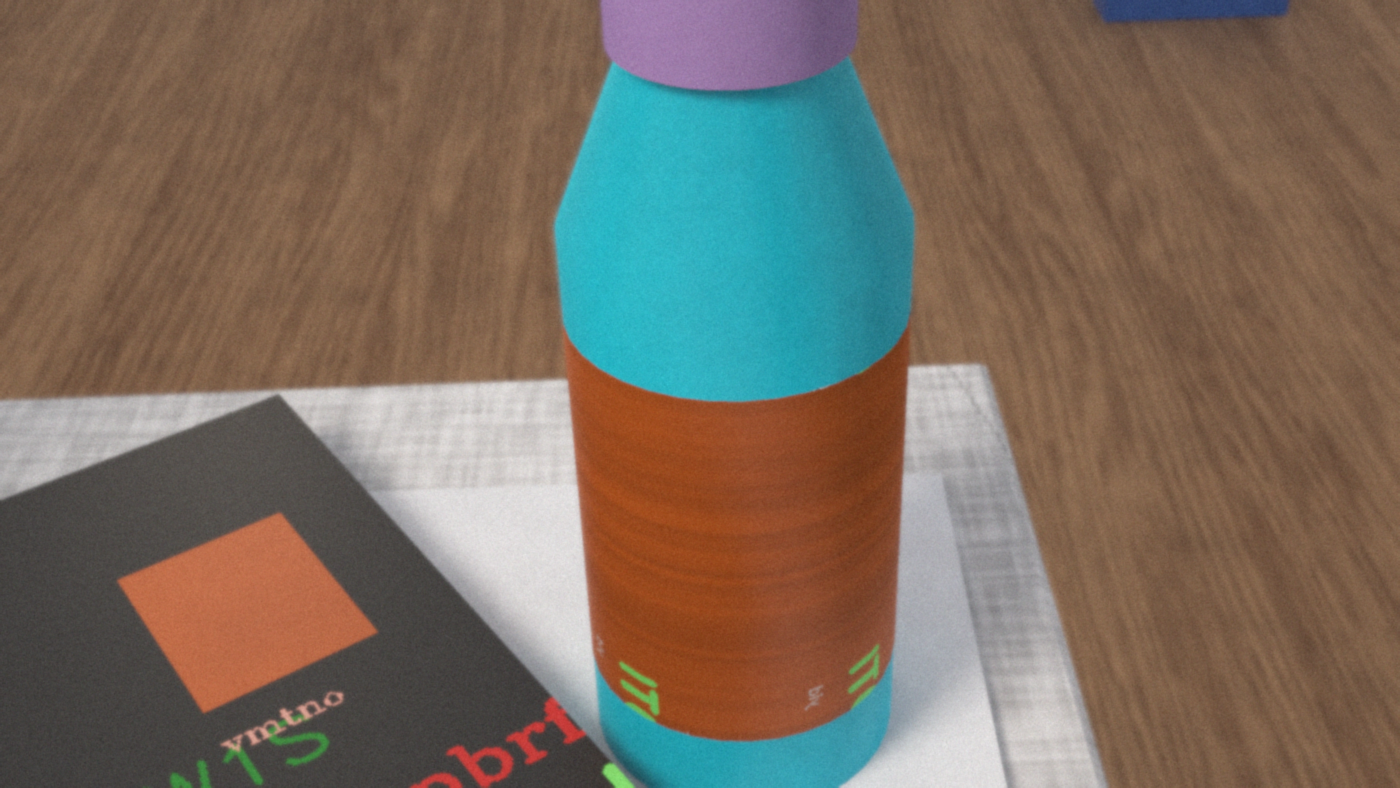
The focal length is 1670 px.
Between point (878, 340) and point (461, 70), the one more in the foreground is point (878, 340).
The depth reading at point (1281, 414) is 160 centimetres.
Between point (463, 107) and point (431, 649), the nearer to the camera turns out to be point (431, 649).
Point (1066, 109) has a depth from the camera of 216 centimetres.
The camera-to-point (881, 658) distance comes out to 24 centimetres.
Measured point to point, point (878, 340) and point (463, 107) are 207 centimetres apart.
